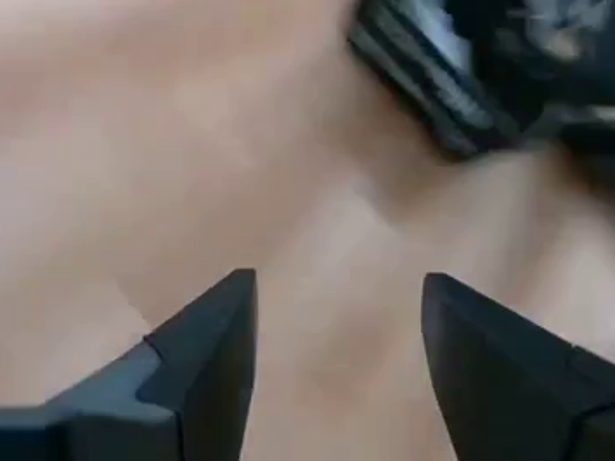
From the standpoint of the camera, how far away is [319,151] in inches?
13.10

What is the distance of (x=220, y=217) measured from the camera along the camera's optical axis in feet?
0.917

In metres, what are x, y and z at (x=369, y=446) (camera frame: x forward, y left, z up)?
(0.272, -0.029, -0.103)

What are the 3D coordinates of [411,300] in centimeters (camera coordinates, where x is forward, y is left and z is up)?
(32.2, -5.9, -4.0)

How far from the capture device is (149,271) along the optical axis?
9.79 inches

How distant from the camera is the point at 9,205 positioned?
8.99 inches

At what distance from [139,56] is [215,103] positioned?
0.153 feet

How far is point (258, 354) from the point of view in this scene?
26.1 centimetres

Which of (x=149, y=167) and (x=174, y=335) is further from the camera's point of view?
(x=149, y=167)

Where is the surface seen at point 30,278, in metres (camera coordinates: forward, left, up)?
(0.221, 0.110, -0.019)

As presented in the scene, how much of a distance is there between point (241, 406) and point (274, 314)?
185 millimetres

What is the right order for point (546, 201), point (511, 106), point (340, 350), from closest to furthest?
point (340, 350)
point (511, 106)
point (546, 201)

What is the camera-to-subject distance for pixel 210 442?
6.8cm

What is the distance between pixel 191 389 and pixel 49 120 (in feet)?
0.745

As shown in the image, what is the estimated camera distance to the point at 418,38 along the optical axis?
1.143 feet

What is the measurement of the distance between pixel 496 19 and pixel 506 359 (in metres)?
0.403

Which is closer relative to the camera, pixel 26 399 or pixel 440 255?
pixel 26 399

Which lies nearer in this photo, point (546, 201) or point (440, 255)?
point (440, 255)

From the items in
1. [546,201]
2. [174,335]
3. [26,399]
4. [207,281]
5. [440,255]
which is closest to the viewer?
[174,335]

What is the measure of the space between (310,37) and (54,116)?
18.4 centimetres

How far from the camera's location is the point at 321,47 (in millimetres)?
373

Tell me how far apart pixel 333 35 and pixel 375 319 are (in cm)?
20.2

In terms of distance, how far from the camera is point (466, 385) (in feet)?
0.282
